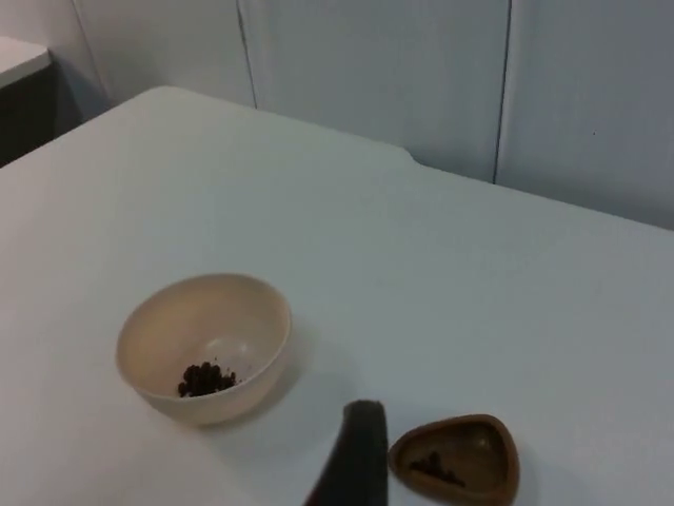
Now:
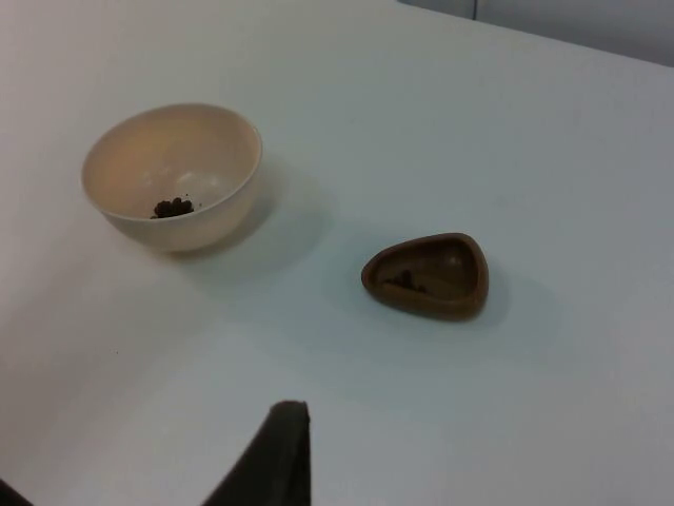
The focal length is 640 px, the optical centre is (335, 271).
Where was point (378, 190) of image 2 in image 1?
[403, 358]
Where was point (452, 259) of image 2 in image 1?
[481, 442]
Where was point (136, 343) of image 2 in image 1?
out of view
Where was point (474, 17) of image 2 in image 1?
[491, 178]
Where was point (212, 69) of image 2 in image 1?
[243, 227]
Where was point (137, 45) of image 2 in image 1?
[173, 203]
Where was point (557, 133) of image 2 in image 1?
[579, 303]
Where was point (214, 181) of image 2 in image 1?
[242, 347]
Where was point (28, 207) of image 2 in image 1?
[60, 369]
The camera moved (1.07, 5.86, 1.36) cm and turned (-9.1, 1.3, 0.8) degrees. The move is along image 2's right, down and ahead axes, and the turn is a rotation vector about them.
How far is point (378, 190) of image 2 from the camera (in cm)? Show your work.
Match in image 1: (403, 358)
Lens distortion: small
Corrected for the turn = (403, 358) rotated by (9.1, -1.3, -0.8) degrees = (388, 255)
Parallax in y = 255 − 190 = 65 px
Pixels from centre = 255 − 271 = -16 px
Depth = (focal length × move down − pixels from centre × move ahead) ÷ parallax = (640 × 5.86 − (-16) × 1.36) ÷ 65 = (3750.4 − (-21.76)) ÷ 65 = 3772.16 ÷ 65 = 58.0 cm
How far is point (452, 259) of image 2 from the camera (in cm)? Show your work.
Match in image 1: (481, 442)
Lens distortion: small
Corrected for the turn = (481, 442) rotated by (9.1, -1.3, -0.8) degrees = (463, 334)
Parallax in y = 334 − 259 = 75 px
Pixels from centre = 334 − 271 = 63 px
Depth = (focal length × move down − pixels from centre × move ahead) ÷ parallax = (640 × 5.86 − 63 × 1.36) ÷ 75 = (3750.4 − 85.68) ÷ 75 = 3664.72 ÷ 75 = 48.9 cm
